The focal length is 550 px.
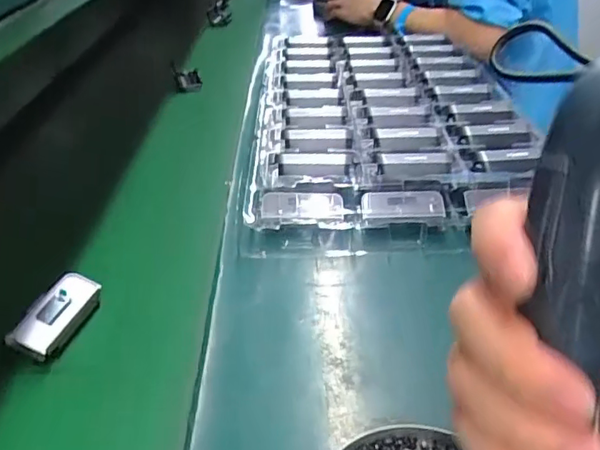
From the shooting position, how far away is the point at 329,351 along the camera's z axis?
38.6 centimetres

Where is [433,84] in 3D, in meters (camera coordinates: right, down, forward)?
(0.166, -0.174, 0.678)

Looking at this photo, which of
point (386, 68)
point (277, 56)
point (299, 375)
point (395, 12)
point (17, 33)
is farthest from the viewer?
point (17, 33)

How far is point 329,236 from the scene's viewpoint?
0.48 m

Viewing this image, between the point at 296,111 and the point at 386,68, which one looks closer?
the point at 296,111

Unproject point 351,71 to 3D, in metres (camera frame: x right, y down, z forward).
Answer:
(0.069, -0.204, 0.731)

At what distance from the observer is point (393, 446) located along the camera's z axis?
308mm

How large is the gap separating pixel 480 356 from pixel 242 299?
25.1cm

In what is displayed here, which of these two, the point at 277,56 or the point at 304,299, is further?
the point at 277,56

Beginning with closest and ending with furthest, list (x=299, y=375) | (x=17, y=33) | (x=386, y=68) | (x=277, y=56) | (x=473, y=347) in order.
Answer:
(x=473, y=347)
(x=299, y=375)
(x=386, y=68)
(x=277, y=56)
(x=17, y=33)

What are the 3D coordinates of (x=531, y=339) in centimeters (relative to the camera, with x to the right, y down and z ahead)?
(8.0, 4.0, 18.9)

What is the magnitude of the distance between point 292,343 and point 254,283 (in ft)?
0.23

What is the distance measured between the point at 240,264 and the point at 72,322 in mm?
139

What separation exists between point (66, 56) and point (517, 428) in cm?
113.7

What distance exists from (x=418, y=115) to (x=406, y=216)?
0.17 m

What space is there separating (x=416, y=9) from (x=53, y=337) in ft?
2.64

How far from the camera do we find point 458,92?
2.154 feet

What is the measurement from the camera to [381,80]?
27.52 inches

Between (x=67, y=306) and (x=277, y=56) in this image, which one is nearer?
(x=67, y=306)

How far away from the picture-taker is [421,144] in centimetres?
54.6

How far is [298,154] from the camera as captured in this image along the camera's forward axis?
524 millimetres

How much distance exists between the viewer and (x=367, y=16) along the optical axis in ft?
3.71

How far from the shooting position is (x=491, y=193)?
1.657ft
